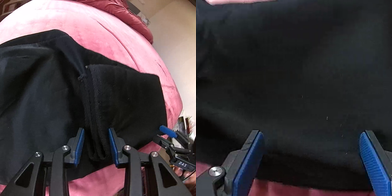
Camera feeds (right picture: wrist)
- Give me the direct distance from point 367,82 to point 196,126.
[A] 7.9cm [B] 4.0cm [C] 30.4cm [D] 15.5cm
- [D]
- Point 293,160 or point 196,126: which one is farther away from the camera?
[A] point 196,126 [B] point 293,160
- [A]
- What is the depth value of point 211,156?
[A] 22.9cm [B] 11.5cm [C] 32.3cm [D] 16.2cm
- [D]
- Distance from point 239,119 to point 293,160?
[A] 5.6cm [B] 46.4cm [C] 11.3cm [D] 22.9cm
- [A]
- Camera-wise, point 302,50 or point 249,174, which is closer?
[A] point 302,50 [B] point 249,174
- [B]
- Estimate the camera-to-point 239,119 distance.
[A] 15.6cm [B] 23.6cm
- [A]
